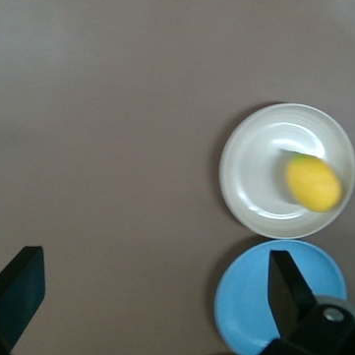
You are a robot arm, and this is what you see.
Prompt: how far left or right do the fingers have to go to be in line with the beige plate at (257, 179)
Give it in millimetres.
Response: About 121 millimetres right, I think.

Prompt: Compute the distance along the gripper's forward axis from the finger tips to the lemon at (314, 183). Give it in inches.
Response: Estimated 13.5 inches.

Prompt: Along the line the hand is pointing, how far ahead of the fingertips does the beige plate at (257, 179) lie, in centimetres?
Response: Roughly 39.2 centimetres.

